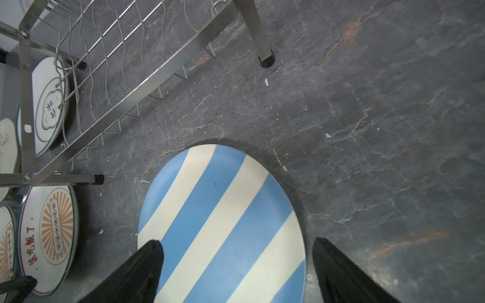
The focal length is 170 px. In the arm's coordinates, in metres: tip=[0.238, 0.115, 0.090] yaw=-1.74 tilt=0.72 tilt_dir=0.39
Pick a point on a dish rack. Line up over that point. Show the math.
Dish rack: pixel (204, 30)
Going straight down, the gripper lands at: (268, 216)
Gap right in the picture ≈ -0.024 m
Gap up in the picture ≈ 0.132 m
Picture right, in the arm's axes = (cos(yaw), sin(yaw)) = (cos(-1.74), sin(-1.74)) = (-0.168, -0.986)
Picture up, in the arm's axes = (-sin(yaw), cos(yaw)) = (0.986, -0.168)
Move = gap right × picture right + gap up × picture up = -0.024 × (-0.168, -0.986) + 0.132 × (0.986, -0.168) = (0.134, 0.001) m
New position = tip + move = (0.238, 0.115) + (0.134, 0.001) = (0.372, 0.116) m
Length of the move = √(0.134² + 0.001²) = 0.134 m
Lined up before the move (within 0.02 m)? 0.134 ≥ 0.02, so no
